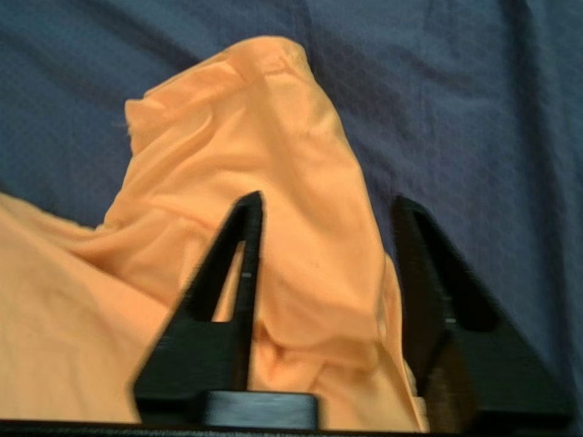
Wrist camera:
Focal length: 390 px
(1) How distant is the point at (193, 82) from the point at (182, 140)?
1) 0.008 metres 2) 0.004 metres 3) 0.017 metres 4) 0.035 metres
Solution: 4
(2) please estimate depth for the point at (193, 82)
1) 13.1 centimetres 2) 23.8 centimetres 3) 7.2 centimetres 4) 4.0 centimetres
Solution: 2
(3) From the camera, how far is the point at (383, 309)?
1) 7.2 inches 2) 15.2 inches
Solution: 1
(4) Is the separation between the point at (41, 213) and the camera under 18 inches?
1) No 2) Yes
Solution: 2
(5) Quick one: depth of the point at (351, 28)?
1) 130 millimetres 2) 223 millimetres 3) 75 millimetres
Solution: 2
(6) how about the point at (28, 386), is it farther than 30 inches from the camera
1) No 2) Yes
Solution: 1
